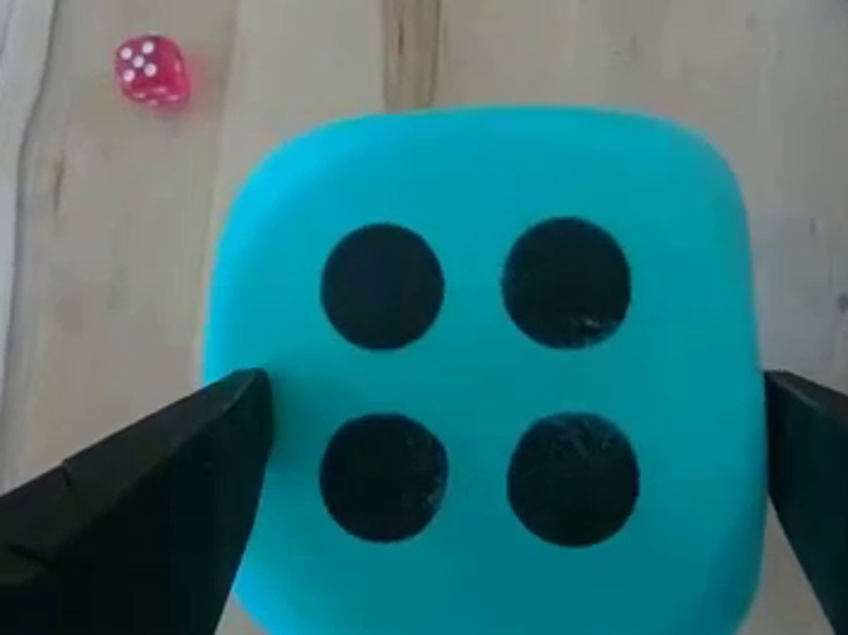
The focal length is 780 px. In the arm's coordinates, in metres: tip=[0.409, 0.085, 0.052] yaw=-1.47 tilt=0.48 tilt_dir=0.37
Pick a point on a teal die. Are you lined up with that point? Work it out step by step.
Teal die: pixel (483, 280)
Going straight down, the gripper lands at: (517, 399)
Error right in the image ≈ -0.004 m
Error up in the image ≈ 0.017 m
Image right, in the arm's axes = (cos(yaw), sin(yaw)) = (cos(-1.47), sin(-1.47)) = (0.101, -0.995)
Image up, in the arm's axes = (-sin(yaw), cos(yaw)) = (0.995, 0.101)
Move = error right × image right + error up × image up = -0.004 × (0.101, -0.995) + 0.017 × (0.995, 0.101) = (0.017, 0.006) m
New position = tip + move = (0.409, 0.085) + (0.017, 0.006) = (0.426, 0.091) m
Distance to move = √(0.017² + 0.006²) = 0.018 m
Lined up (within 0.02 m)? 0.018 < 0.02, so yes
